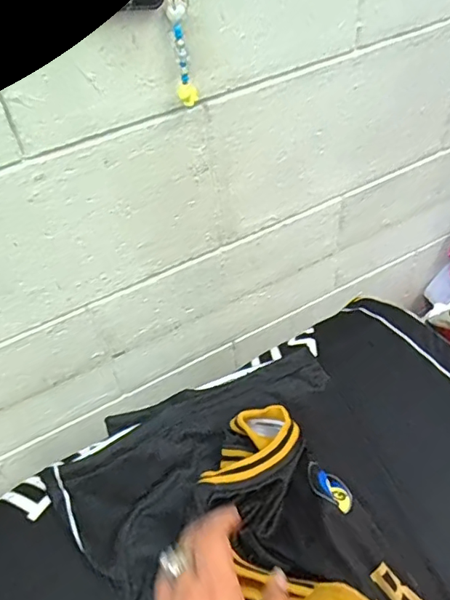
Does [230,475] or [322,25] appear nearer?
[230,475]

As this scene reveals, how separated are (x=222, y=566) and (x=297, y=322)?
2.105ft

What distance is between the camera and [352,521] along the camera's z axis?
461 millimetres

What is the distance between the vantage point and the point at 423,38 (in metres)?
0.660

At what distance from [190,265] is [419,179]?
16.52 inches

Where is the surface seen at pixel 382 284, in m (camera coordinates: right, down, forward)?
(0.315, -0.031, 1.030)

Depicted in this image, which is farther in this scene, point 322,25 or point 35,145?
point 322,25

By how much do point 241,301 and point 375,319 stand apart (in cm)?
22.3

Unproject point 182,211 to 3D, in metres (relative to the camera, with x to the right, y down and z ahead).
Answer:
(-0.053, -0.110, 0.639)

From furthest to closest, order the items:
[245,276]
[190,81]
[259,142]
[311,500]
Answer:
[245,276] → [259,142] → [190,81] → [311,500]

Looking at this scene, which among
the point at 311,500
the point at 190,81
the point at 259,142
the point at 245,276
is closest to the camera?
the point at 311,500

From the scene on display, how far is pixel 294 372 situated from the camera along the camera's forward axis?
1.937 ft

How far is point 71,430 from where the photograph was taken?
31.48 inches

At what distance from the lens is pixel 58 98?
485 millimetres

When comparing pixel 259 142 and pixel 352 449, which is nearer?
pixel 352 449

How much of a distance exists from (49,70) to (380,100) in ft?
1.417

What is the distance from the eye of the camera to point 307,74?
1.975 ft

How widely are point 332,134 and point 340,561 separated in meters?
0.509

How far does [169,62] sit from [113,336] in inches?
14.29

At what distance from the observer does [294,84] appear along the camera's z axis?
601mm

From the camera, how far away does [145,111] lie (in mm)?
538

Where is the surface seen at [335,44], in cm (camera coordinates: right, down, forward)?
(12.9, -29.9, 60.1)

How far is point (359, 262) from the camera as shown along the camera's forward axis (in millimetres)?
888
